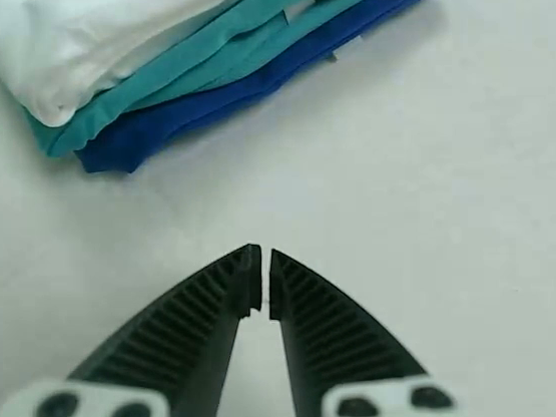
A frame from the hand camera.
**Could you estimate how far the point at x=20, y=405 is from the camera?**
7.1 cm

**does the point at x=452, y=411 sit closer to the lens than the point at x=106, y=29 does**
Yes

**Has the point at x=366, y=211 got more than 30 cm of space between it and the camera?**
No

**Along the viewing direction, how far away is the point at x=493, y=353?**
16.0 cm

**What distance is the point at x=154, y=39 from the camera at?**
14.0 cm

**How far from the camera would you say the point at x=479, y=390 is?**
15.8 cm

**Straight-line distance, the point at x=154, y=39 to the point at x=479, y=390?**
15.9 cm

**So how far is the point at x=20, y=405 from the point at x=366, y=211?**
13.0 cm

